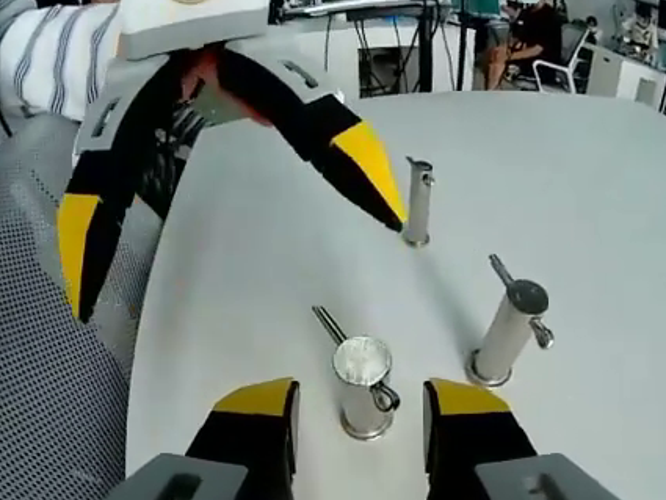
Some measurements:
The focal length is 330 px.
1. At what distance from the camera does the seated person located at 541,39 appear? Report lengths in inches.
~64.3 in
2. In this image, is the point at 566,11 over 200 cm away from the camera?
yes
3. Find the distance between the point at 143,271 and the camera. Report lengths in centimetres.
~25.5 cm
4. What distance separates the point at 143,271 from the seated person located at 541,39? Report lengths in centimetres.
~258.2 cm
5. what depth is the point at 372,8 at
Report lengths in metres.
~0.457 m
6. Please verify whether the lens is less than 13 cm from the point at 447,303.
no
